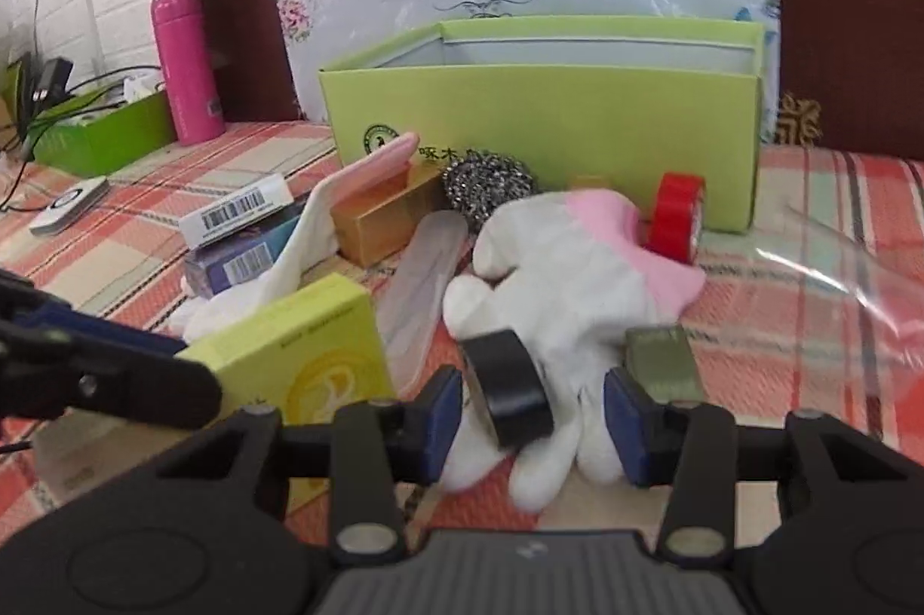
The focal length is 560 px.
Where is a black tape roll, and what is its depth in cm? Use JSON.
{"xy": [510, 387], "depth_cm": 17.5}
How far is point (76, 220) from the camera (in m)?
0.411
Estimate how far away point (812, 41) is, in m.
0.365
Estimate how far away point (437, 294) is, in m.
0.265
